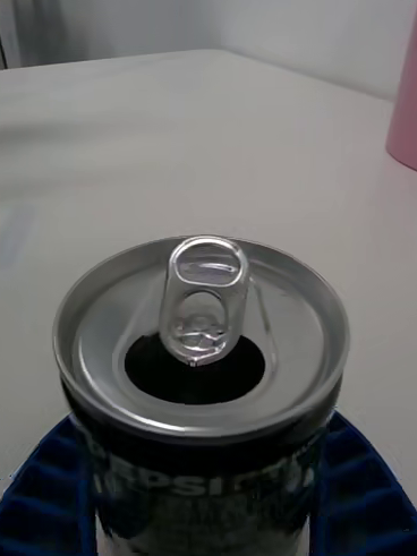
In camera coordinates, pixel (394,113) has a depth of 413 millimeters.
A string stretched from pixel (398,176) to pixel (394,113) would measure 72 millimeters.
In this photo, of pixel (261,155) and pixel (384,214), the one closer to the camera is pixel (384,214).
Of pixel (398,176) and pixel (146,102), the one sitting further away is pixel (146,102).
The z-distance from the camera to pixel (380,211) is 331 millimeters.
Pixel (375,78) appears at a camera distance of 591 millimeters.
In the real scene, pixel (375,78) and pixel (146,102) are separated by 308 millimeters, point to point.
